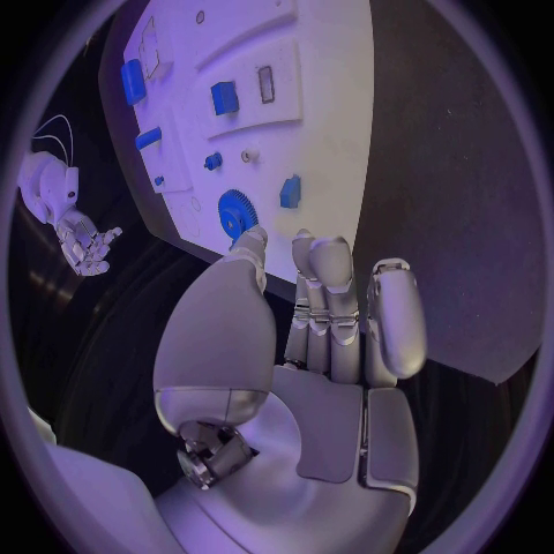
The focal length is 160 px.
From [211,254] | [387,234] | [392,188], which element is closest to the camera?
[392,188]

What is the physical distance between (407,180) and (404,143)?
0.023 meters

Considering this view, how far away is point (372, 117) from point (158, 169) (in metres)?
0.298

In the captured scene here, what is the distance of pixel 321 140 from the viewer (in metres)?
0.100

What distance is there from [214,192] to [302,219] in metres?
0.127

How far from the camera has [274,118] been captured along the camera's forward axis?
9.8 centimetres

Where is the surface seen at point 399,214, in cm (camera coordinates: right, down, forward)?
(9.9, -4.2, 10.3)

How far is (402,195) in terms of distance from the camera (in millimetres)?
94

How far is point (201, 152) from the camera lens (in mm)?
159

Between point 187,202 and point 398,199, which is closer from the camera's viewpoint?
point 398,199

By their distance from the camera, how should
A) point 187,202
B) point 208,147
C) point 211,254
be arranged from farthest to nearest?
point 211,254 → point 187,202 → point 208,147

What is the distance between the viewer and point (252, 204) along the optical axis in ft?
0.571

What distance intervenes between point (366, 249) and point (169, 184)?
0.296 m

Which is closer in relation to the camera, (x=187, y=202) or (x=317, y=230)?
(x=317, y=230)

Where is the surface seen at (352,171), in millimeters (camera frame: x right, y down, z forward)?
(56, -65, 103)

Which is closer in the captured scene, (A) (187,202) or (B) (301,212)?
(B) (301,212)

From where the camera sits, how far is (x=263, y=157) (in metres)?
0.131

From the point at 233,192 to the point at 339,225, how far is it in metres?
0.121

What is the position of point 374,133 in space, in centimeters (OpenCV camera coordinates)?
(6.6, -8.0, 8.0)

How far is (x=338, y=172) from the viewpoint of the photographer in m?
0.109

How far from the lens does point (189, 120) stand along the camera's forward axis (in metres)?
0.135

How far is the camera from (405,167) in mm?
81
